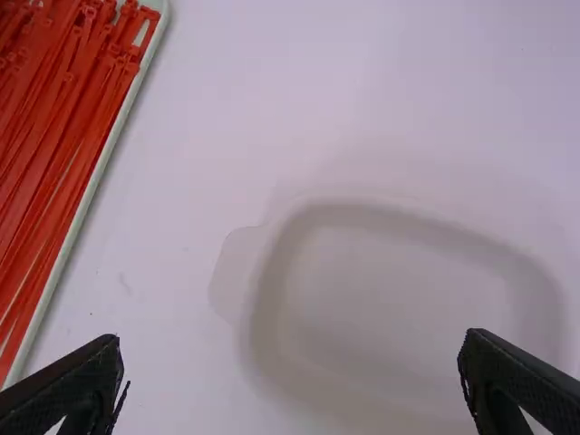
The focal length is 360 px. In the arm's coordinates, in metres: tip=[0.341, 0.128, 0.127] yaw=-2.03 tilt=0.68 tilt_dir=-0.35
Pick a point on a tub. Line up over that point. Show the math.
Tub: pixel (399, 300)
Going straight down, the gripper lands at: (314, 320)
Gap right in the image ≈ 0.060 m
Gap up in the image ≈ 0.014 m
Image right, in the arm's axes = (cos(yaw), sin(yaw)) = (cos(-2.03), sin(-2.03)) = (-0.443, -0.896)
Image up, in the arm's axes = (-sin(yaw), cos(yaw)) = (0.896, -0.443)
Move = gap right × image right + gap up × image up = 0.060 × (-0.443, -0.896) + 0.014 × (0.896, -0.443) = (-0.014, -0.060) m
New position = tip + move = (0.341, 0.128) + (-0.014, -0.060) = (0.327, 0.068) m
Length of the move = √((-0.014)² + (-0.060)²) = 0.062 m
Lined up already (within 0.02 m)? 0.062 ≥ 0.02, so no
